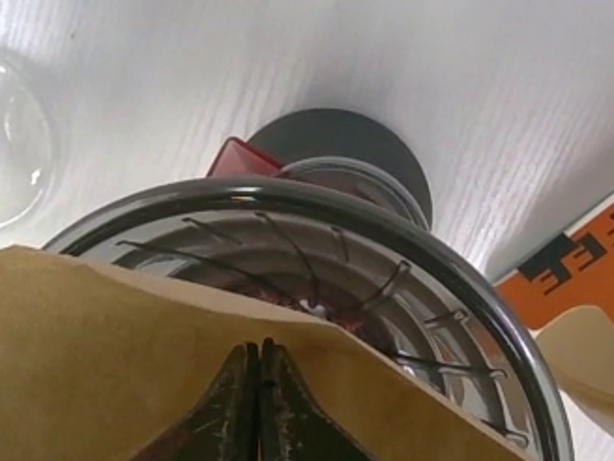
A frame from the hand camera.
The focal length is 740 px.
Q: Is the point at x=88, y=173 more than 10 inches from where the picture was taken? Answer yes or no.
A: Yes.
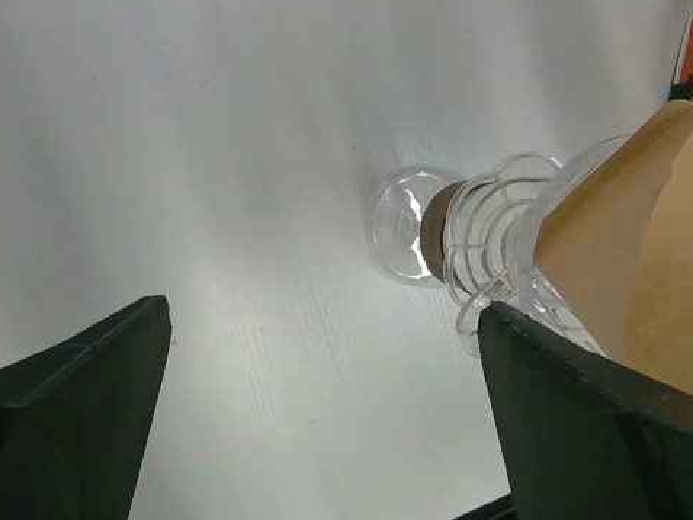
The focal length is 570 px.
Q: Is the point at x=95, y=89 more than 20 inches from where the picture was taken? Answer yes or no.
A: No.
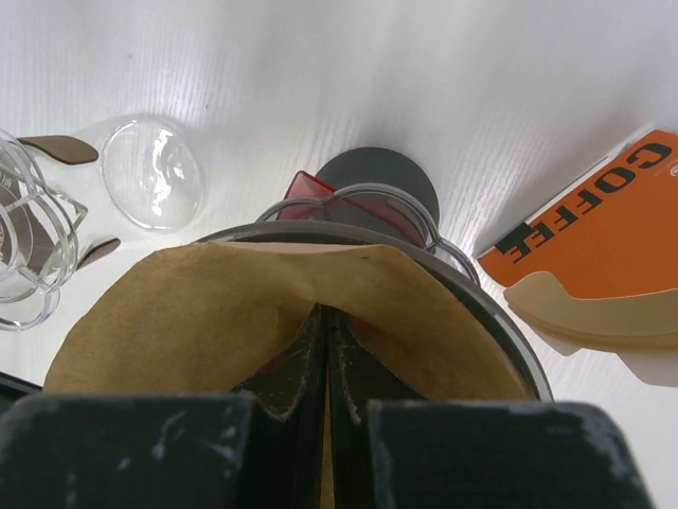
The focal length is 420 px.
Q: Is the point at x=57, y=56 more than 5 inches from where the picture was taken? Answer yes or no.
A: Yes.
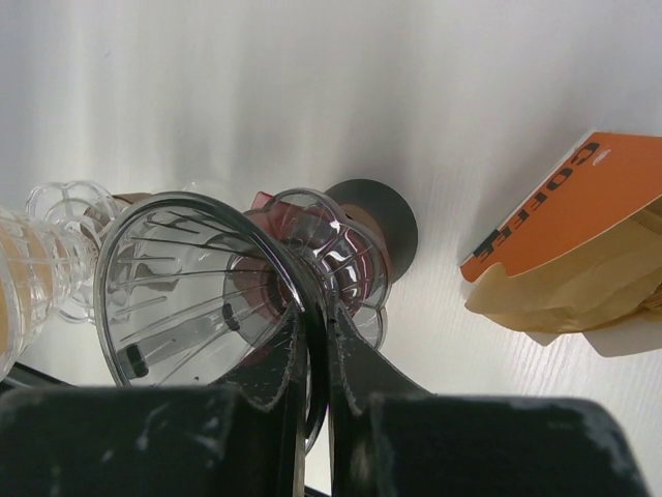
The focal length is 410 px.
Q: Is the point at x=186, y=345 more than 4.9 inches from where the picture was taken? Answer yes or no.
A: Yes.
